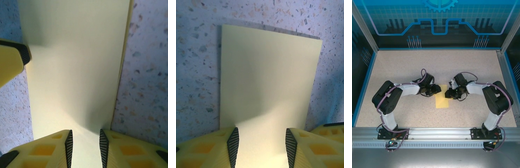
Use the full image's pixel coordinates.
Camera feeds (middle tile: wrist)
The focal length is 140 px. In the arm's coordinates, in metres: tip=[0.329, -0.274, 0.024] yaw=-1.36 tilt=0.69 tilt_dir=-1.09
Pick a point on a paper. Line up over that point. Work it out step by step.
Paper: pixel (267, 76)
Going straight down, the gripper lands at: (251, 125)
Gap right in the image: about 0.015 m
Gap up in the image: about 0.036 m
Image right, in the arm's axes = (cos(yaw), sin(yaw)) = (cos(-1.36), sin(-1.36)) = (0.209, -0.978)
Image up, in the arm's axes = (-sin(yaw), cos(yaw)) = (0.978, 0.209)
Move = gap right * image right + gap up * image up = 0.015 * (0.209, -0.978) + 0.036 * (0.978, 0.209) = (0.038, -0.007) m
Target = tip + move = (0.329, -0.274) + (0.038, -0.007) = (0.367, -0.281) m
Distance to move = sqrt(0.038^2 + (-0.007)^2) = 0.039 m
Lined up to begin with (within 0.02 m)? 0.039 >= 0.02, so no
